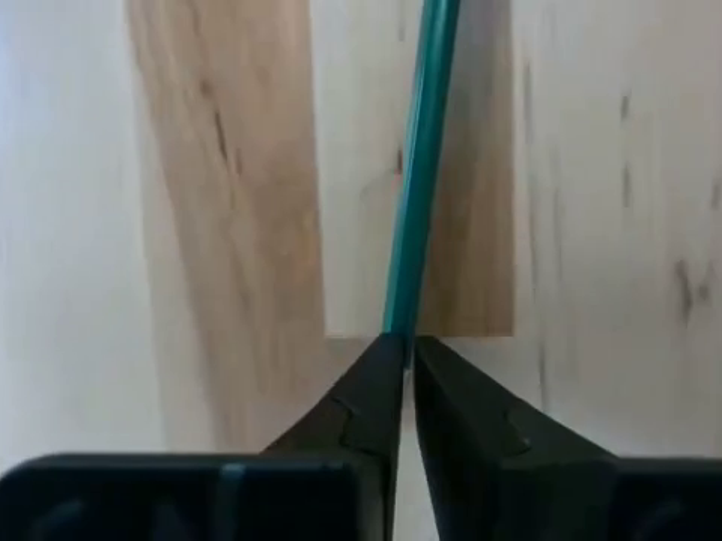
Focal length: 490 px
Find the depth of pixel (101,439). 4.5 inches or so.
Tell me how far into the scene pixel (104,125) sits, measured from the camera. That's 4.0 inches.
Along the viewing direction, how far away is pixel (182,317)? Its depth is about 4.2 inches.
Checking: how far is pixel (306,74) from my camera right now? About 3.7 inches from the camera.
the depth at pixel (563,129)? 3.6 inches from the camera.
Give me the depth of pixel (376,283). It's about 3.8 inches away.
